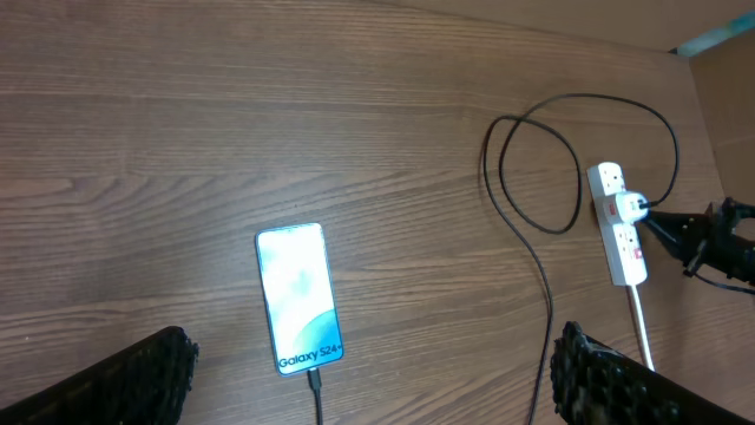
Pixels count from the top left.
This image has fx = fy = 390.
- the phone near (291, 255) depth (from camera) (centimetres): 43.2
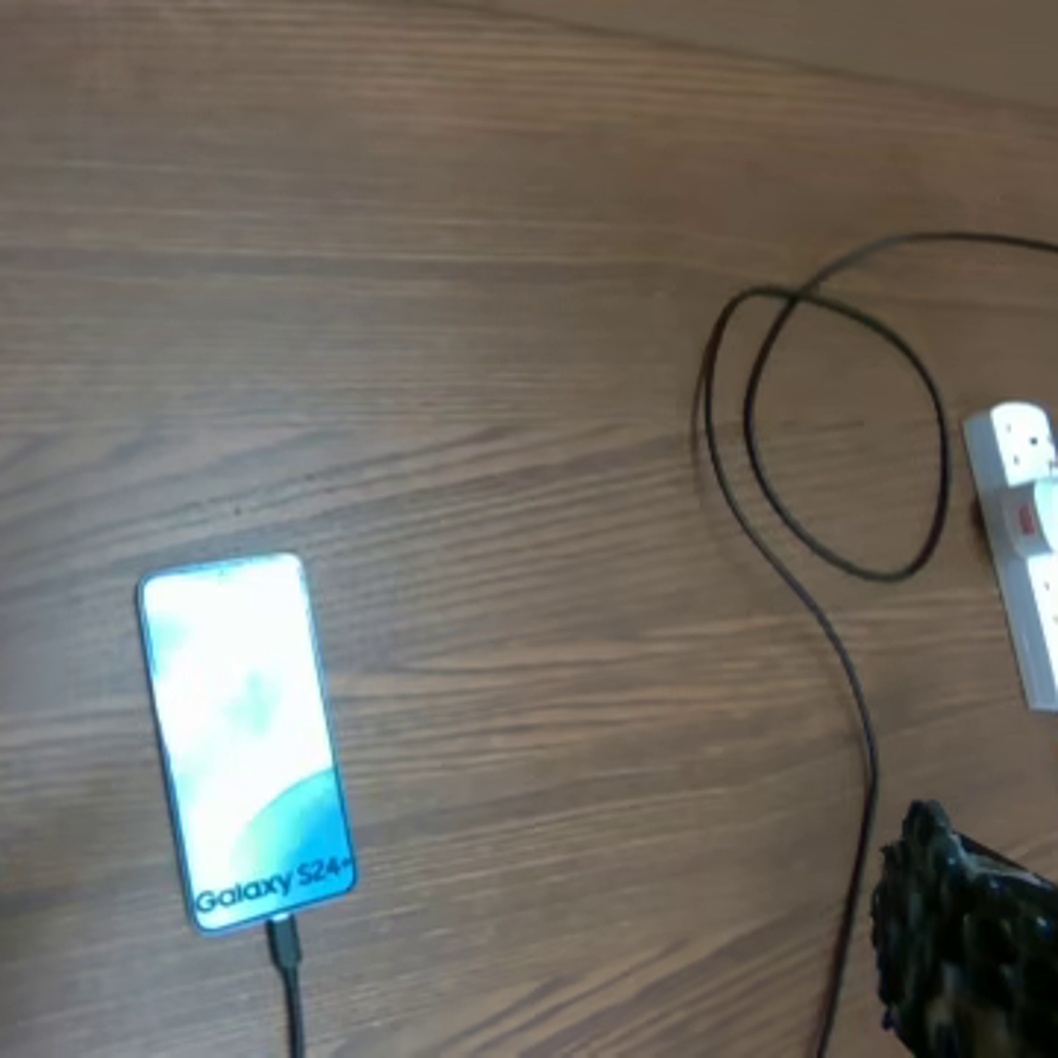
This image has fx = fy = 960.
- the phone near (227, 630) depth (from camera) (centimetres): 43.2
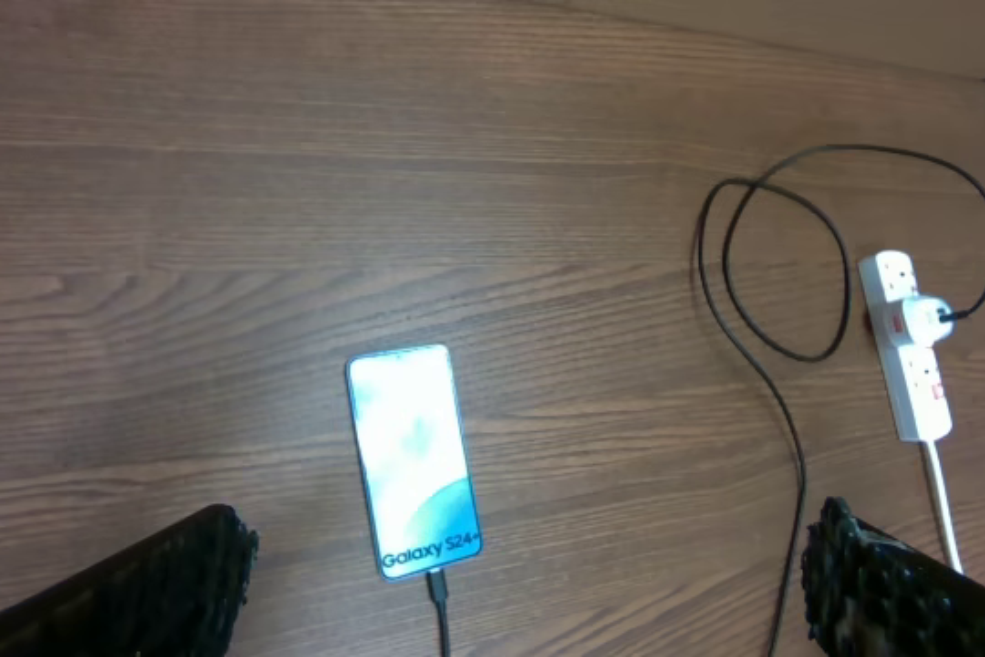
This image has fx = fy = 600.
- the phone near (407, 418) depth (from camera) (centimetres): 43.1
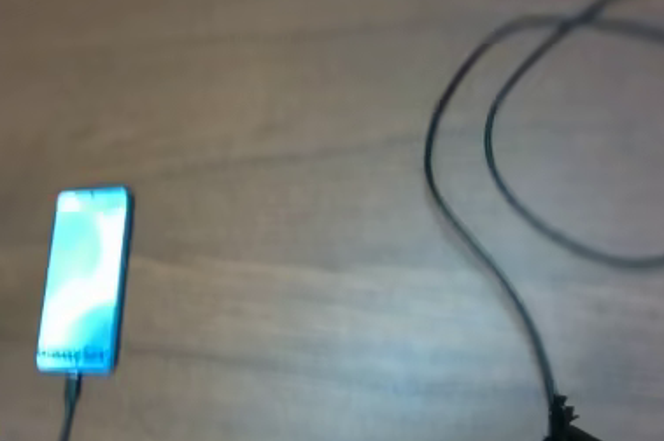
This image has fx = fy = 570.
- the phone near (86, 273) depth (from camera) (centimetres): 48.6
